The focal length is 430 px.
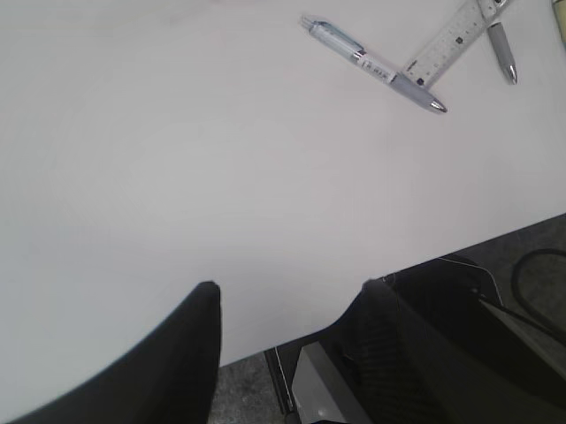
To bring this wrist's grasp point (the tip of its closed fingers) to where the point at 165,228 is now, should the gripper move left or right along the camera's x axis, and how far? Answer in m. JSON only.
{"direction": "left", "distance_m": 0.098}

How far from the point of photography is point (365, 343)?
4.44 inches

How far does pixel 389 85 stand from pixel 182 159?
0.189 m

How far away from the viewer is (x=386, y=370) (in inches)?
3.76

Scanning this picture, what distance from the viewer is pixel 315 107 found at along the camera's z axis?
37.6 cm

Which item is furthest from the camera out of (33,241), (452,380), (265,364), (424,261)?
(265,364)

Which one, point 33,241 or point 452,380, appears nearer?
point 452,380

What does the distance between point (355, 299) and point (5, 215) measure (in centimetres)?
28.9

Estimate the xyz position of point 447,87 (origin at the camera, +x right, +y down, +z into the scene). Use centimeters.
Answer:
(14.6, -9.9, 38.9)

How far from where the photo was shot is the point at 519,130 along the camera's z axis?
0.393m

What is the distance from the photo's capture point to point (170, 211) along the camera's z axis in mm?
357

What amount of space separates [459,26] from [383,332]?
14.54 inches

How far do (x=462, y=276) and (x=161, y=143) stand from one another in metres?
0.984

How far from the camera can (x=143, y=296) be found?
13.76 inches

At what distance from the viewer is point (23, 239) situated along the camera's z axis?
344 mm

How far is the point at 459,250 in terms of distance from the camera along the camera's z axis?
380mm

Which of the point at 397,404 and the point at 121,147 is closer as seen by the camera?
the point at 397,404

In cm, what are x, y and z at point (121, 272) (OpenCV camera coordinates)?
(-12.9, 5.9, 34.9)

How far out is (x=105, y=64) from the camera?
36.1 cm

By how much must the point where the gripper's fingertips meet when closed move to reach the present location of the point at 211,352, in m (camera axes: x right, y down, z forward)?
(-0.020, 0.006, -0.014)

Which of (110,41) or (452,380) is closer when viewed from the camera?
(452,380)

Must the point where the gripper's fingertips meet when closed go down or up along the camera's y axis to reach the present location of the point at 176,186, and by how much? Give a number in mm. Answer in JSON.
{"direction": "up", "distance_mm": 41}

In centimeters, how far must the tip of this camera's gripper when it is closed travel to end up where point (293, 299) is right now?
24.7

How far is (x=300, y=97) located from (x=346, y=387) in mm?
617

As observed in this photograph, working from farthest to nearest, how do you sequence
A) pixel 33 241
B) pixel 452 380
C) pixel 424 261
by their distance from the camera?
pixel 424 261
pixel 33 241
pixel 452 380

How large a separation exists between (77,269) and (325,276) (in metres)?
0.199

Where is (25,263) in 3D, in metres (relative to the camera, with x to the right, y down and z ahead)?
(-0.202, 0.051, 0.342)
